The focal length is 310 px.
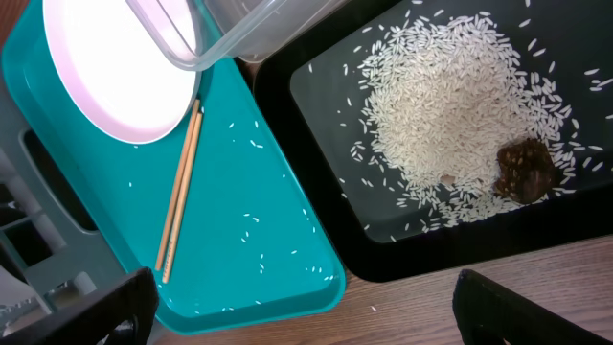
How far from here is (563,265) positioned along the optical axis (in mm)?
224

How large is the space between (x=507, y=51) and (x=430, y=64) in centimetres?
4.5

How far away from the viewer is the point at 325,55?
0.235m

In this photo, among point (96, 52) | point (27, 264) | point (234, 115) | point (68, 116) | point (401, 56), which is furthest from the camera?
point (68, 116)

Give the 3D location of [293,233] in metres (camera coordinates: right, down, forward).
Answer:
(-0.010, 0.060, 0.301)

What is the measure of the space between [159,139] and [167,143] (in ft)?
0.034

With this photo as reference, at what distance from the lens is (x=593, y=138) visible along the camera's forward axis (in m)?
0.190

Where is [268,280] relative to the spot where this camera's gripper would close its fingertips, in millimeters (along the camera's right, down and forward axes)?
(-38, 82, 239)

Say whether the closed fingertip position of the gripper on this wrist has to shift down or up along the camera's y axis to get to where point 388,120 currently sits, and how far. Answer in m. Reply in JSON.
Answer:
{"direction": "up", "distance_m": 0.073}

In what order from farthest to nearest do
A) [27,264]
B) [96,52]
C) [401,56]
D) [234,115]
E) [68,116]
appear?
[68,116]
[27,264]
[96,52]
[234,115]
[401,56]

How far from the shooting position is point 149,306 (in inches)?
3.61

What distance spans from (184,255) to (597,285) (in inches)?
15.17

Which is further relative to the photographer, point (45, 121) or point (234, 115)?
point (45, 121)

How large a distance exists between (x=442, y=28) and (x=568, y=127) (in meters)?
0.101

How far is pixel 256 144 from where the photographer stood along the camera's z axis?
0.930ft

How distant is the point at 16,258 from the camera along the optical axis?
337mm

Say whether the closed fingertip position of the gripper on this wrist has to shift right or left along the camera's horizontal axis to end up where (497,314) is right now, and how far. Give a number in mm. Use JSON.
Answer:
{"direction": "right", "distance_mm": 47}

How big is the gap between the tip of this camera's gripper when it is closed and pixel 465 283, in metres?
0.047

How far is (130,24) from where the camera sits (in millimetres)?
291

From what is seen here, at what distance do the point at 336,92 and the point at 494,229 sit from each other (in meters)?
0.156

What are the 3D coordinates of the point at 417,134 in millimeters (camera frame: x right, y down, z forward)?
(83, -27, 227)

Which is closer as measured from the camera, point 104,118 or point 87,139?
point 104,118

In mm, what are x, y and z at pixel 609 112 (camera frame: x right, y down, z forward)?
(182, -35, 184)

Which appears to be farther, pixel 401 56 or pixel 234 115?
pixel 234 115

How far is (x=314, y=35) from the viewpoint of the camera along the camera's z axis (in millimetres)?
229

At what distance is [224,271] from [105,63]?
0.839 ft

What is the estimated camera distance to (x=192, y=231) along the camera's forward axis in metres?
0.353
